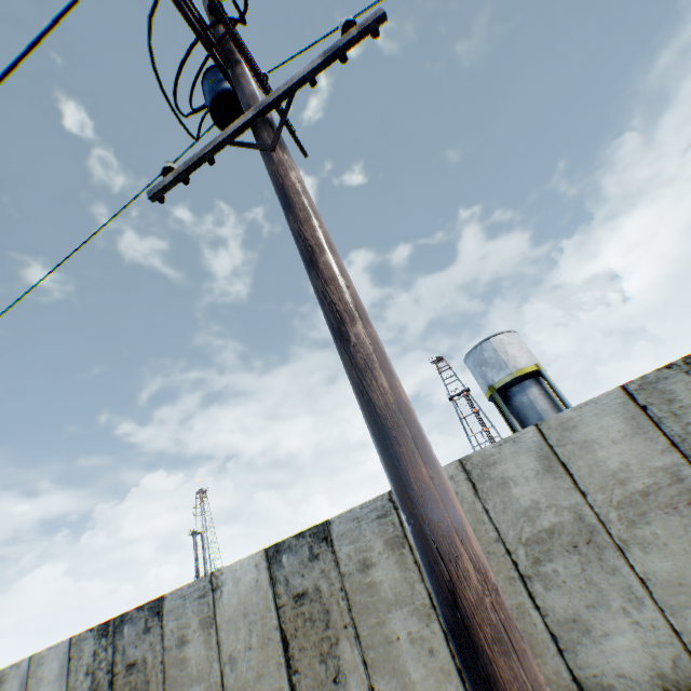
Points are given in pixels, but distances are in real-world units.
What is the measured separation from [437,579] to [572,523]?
4468 mm

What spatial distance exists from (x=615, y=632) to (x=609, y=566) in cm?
65

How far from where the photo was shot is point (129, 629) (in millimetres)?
6516

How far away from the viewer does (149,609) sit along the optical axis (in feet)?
21.3

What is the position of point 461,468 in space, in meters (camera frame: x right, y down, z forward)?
(1.75, 1.84, 5.20)

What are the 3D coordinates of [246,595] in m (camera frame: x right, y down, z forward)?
(-1.67, 4.21, 5.82)

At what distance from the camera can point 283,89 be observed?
2.71 metres

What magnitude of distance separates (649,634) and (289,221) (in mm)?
5618

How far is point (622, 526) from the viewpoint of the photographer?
165 inches

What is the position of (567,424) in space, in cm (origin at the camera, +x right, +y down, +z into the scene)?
(311, 111, 484)

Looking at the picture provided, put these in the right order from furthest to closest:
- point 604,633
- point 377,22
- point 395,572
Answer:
1. point 395,572
2. point 604,633
3. point 377,22

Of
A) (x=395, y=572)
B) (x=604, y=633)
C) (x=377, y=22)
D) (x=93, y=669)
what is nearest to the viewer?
(x=377, y=22)

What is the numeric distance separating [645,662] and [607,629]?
0.37m

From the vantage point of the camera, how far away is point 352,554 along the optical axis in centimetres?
538

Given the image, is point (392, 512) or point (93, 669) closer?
point (392, 512)

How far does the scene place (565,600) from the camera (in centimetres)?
416

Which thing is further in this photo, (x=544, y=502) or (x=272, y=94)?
(x=544, y=502)

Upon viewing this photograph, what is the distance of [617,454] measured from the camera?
14.7ft

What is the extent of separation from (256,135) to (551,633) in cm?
613

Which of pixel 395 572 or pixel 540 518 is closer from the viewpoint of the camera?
pixel 540 518

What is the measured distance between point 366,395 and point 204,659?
6.97 meters

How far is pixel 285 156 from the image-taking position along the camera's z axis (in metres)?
2.47

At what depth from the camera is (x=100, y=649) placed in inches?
260
